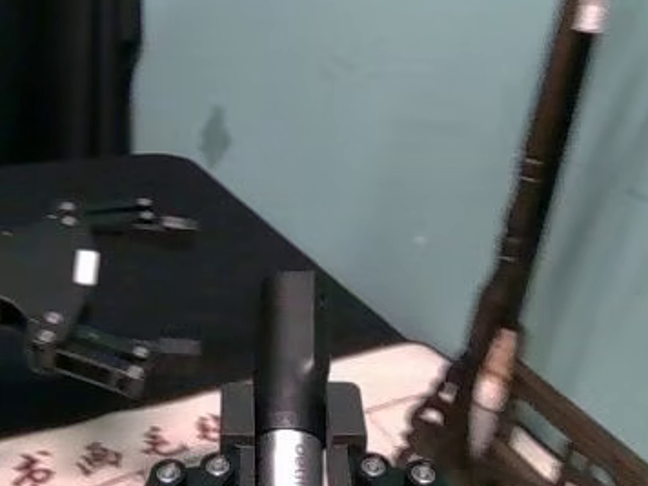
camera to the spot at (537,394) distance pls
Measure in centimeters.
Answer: 35.0 cm.
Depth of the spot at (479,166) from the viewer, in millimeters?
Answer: 497 mm.
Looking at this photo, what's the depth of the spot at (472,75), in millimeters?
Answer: 489 mm.
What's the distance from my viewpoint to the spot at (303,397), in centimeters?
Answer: 16.4 cm.
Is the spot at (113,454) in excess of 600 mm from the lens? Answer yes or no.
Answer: No.
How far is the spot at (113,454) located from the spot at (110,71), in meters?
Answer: 0.621 m.
